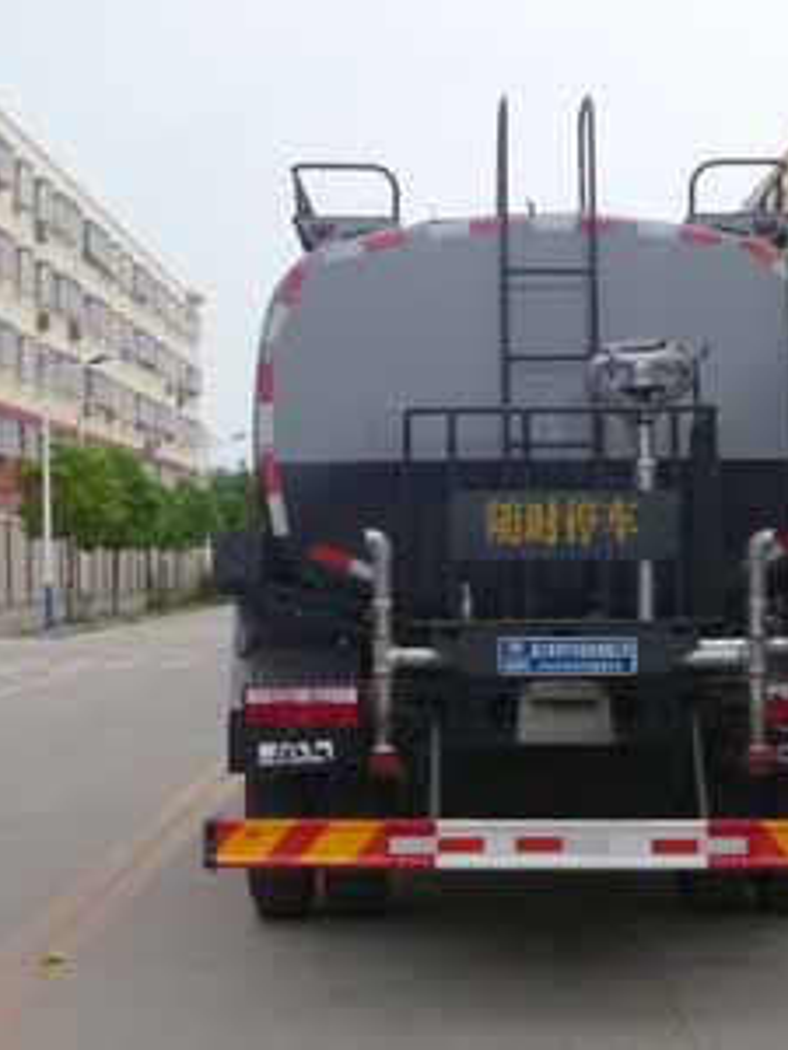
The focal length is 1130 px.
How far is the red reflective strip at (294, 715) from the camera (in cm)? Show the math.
Edges: (243, 715), (359, 715)
Real span ≈ 40.3 cm
Apparent span = 359 - 243 = 116 px
Depth = focal length × real span / apparent span = 1130 × 40.3 / 116 = 392.6 cm
